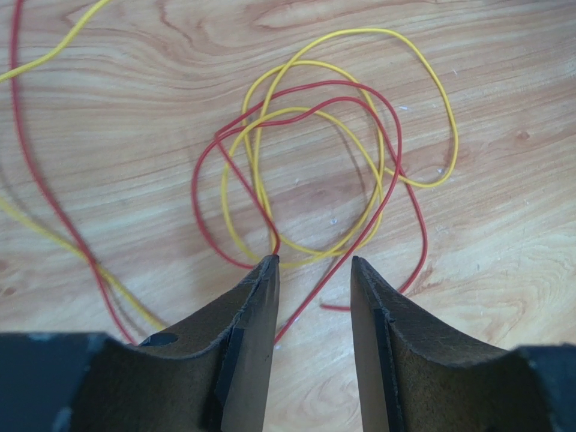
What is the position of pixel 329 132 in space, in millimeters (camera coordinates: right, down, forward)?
(22, -43, 201)

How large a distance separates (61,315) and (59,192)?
0.171ft

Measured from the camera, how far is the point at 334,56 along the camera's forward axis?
0.671 feet

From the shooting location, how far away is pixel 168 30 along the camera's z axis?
18.8cm

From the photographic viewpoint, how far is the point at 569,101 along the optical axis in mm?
236

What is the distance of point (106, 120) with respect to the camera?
0.589ft

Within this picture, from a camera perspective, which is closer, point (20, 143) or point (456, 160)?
point (20, 143)

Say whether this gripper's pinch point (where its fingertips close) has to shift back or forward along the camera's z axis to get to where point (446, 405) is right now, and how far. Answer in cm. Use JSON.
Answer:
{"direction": "back", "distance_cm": 10.2}

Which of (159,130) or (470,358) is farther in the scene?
(159,130)

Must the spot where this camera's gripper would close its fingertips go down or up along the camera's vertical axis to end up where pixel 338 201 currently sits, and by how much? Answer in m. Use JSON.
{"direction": "up", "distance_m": 0.028}

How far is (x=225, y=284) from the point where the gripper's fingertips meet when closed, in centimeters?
5.5

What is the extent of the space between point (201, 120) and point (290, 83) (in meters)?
0.048

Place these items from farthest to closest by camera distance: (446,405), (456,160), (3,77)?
1. (456,160)
2. (3,77)
3. (446,405)

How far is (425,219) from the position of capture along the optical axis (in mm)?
209

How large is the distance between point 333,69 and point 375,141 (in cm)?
4.3

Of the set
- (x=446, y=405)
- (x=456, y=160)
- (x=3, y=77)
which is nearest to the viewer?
(x=446, y=405)

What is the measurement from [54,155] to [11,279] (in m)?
0.055

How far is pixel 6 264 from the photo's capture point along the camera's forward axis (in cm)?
16.8

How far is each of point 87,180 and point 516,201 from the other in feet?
0.752

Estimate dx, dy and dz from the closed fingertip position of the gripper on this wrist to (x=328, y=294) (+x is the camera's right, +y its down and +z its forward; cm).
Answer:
(1.0, 1.9, 4.7)

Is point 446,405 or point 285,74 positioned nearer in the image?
point 446,405

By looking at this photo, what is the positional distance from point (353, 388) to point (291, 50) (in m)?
0.176

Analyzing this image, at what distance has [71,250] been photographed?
173mm

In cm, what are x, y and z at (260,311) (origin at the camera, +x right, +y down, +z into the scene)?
(-0.6, 2.3, 9.4)

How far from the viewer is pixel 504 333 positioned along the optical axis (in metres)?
0.215

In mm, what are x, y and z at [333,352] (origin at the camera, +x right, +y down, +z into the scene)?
(23, 69, 194)

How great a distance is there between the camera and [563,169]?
0.760 ft
